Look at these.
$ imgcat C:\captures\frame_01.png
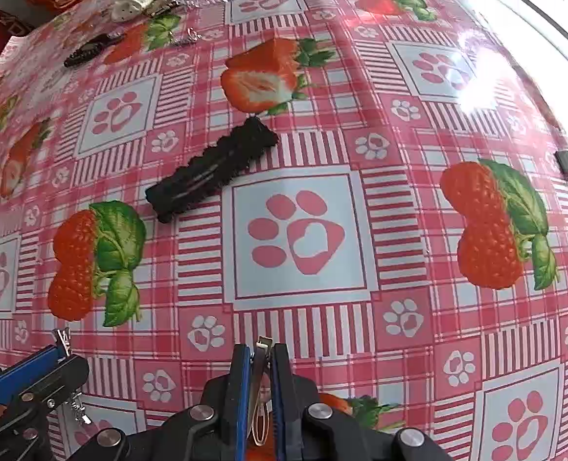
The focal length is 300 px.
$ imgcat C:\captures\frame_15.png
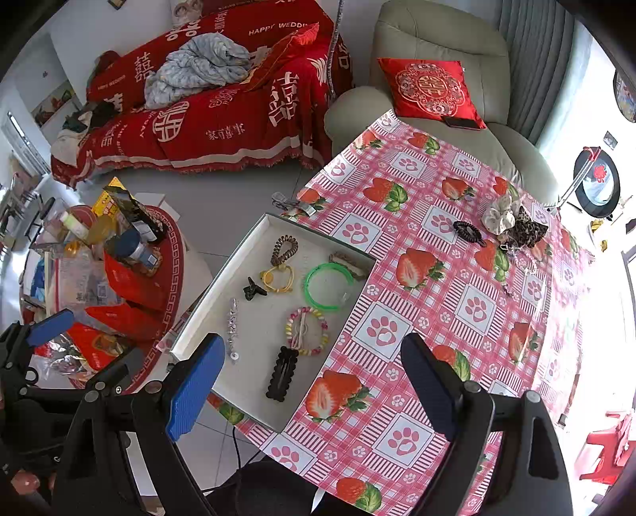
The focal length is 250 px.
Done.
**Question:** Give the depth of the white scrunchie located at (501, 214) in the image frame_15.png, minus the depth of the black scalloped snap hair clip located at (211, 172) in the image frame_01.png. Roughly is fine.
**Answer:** 9 inches

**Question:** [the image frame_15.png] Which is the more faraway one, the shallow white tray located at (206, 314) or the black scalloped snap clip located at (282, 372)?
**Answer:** the shallow white tray

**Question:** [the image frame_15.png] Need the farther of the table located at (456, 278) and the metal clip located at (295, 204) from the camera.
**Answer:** the metal clip

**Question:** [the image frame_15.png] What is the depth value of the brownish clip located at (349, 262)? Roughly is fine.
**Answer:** 16 inches

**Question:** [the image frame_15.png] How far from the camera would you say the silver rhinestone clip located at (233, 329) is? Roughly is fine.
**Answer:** 14 inches

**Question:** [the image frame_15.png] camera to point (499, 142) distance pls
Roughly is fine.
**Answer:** 27 inches

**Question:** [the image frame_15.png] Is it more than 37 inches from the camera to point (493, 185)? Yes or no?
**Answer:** no

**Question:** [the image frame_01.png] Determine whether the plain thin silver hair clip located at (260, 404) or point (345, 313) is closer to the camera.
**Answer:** the plain thin silver hair clip located at (260, 404)

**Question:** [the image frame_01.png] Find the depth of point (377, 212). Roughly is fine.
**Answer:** 6 inches

